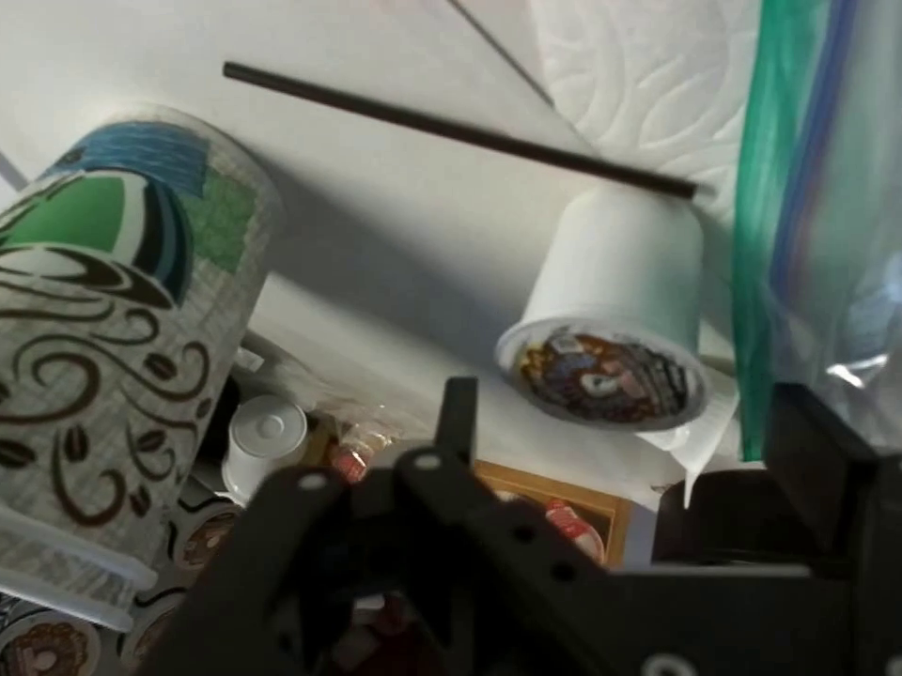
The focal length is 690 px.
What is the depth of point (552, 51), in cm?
14.3
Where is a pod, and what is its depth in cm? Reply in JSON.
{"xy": [626, 253], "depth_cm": 15.3}
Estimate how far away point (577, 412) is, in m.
0.170
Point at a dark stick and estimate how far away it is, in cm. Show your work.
Pixel: (461, 132)
Endpoints: (223, 69), (696, 192)
Size in pixels = √((696 − 223)² + (192 − 69)²) = 489 px
True size ≈ 12.1 cm
Depth = focal length × true size / size in pixels = 690 × 12.1 / 489 = 17.1 cm
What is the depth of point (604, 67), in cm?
14.2
